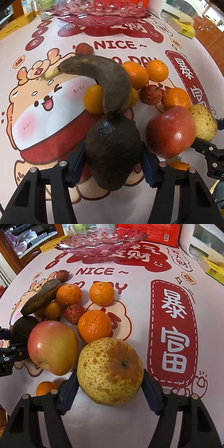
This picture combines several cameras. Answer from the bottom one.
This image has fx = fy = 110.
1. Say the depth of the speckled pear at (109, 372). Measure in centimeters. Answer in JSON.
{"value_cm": 7.7}
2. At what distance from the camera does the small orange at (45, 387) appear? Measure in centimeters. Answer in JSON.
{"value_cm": 9.9}
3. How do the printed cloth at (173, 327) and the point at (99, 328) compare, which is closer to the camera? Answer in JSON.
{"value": "point at (99, 328)"}
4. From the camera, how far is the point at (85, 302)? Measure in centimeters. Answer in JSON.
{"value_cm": 17.9}
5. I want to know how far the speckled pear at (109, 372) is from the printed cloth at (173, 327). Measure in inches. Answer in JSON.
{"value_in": 5.2}
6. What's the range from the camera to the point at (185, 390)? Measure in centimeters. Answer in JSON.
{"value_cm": 11.4}
